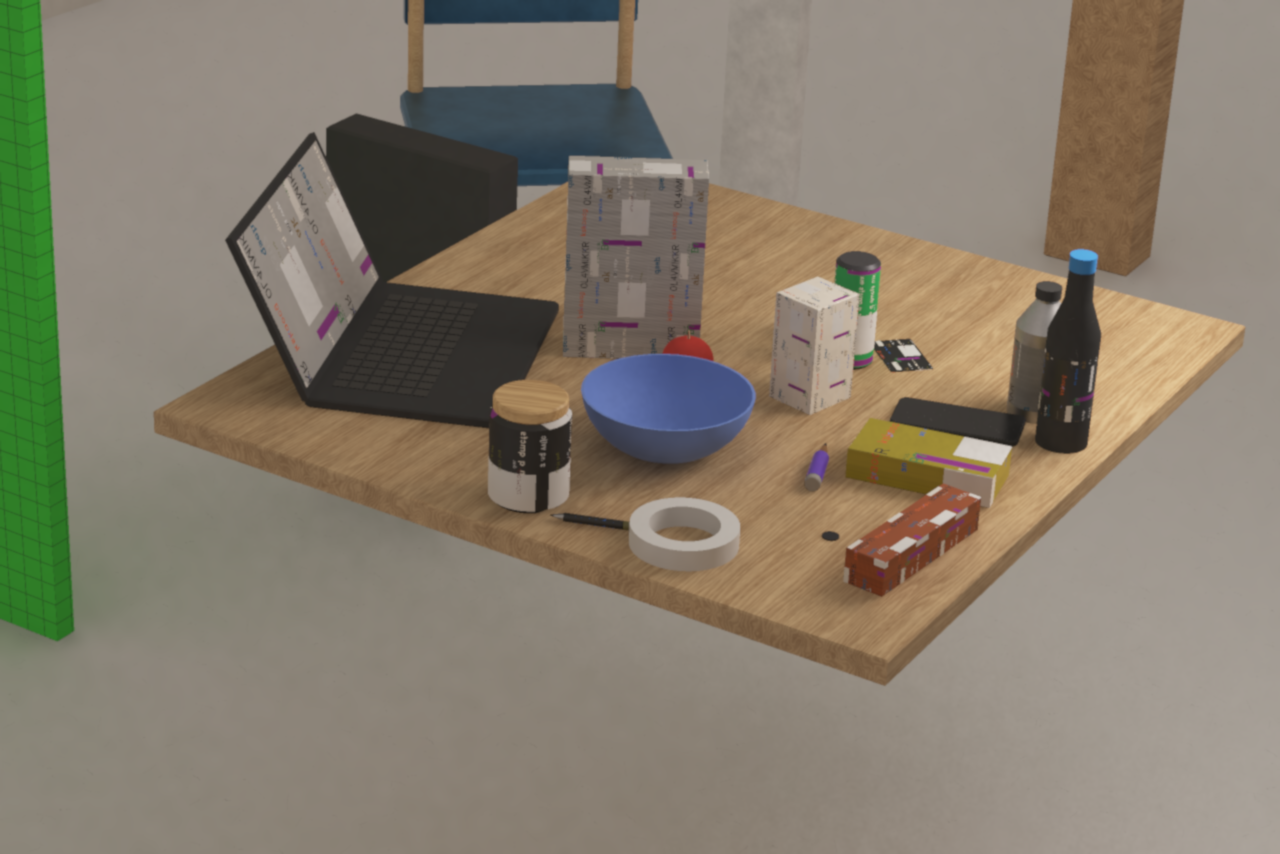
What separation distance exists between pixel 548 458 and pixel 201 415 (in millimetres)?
448

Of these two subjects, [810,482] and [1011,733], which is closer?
[810,482]

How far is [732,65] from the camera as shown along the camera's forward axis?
5.581m

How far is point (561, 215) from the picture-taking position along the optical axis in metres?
3.811

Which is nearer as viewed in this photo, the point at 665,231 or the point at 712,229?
the point at 665,231

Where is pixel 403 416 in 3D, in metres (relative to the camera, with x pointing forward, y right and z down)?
(3.260, -0.267, -0.012)

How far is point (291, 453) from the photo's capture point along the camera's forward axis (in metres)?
3.176

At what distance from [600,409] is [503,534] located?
255 mm

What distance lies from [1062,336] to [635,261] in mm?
512

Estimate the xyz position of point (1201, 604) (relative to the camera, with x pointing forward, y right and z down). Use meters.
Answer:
(4.581, 0.891, 0.282)

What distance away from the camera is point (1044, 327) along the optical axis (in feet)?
10.728

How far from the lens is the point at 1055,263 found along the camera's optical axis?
5777 millimetres

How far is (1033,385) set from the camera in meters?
3.298

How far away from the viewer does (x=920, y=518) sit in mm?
3017

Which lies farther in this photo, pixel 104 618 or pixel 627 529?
pixel 104 618

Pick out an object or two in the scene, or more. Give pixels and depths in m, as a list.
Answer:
- bottle (1070,363): 3.204 m
- marker (817,469): 3.156 m

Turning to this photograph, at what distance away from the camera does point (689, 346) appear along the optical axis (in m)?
3.339

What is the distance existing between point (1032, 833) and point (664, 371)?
1075 mm
